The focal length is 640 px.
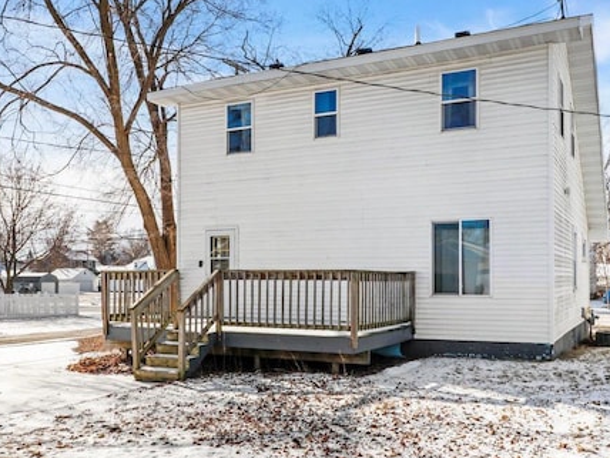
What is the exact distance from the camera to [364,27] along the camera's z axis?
85.9 ft

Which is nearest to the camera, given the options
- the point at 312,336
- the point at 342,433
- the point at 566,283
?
the point at 342,433

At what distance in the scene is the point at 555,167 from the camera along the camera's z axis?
1108 cm

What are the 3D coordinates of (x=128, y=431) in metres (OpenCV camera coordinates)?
(-1.83, 2.11, 6.82)

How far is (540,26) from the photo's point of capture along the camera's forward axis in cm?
1029

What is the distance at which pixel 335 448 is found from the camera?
6.04 metres

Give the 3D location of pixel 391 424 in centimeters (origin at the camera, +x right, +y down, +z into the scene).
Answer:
(92, 208, 689)

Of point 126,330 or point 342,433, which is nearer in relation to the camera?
point 342,433

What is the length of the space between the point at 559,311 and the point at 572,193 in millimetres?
3342

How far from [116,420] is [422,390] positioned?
398 centimetres

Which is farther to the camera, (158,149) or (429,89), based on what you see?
(158,149)

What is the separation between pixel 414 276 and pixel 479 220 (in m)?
1.55

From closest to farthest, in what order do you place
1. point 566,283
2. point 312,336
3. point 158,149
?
point 312,336
point 566,283
point 158,149

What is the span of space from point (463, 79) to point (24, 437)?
893cm

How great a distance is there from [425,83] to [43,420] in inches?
329

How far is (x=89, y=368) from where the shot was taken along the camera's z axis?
11.5 meters

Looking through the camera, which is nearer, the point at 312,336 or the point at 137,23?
the point at 312,336

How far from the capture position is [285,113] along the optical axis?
518 inches

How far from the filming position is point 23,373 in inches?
437

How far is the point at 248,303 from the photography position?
12921 mm

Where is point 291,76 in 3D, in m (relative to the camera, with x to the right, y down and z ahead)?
(-0.27, -3.05, 12.80)

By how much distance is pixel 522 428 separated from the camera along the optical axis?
6.65 metres

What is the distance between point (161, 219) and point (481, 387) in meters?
11.7
